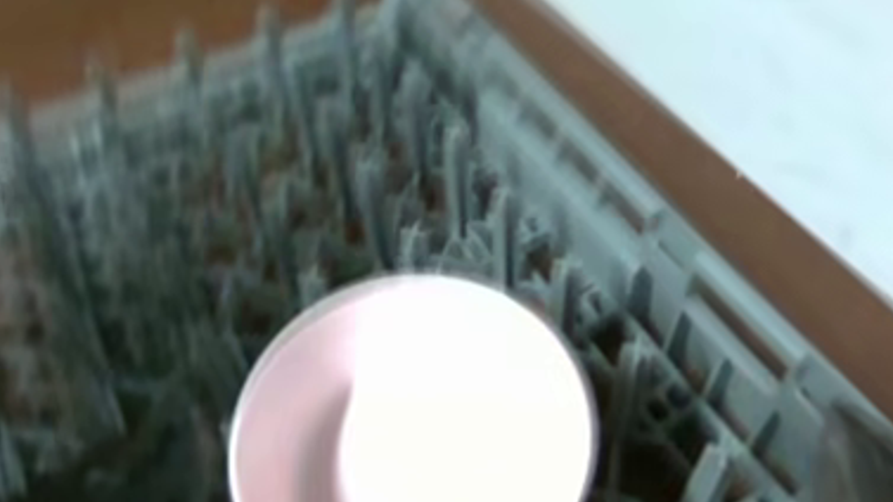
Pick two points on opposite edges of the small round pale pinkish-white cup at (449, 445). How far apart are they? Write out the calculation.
Actual size ≈ 12.5 cm
Edge pixels: (230, 445), (595, 445)
Apparent size = 595 − 230 = 365 px
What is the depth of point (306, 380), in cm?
29.4
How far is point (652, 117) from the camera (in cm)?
56.7
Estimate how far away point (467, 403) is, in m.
0.303
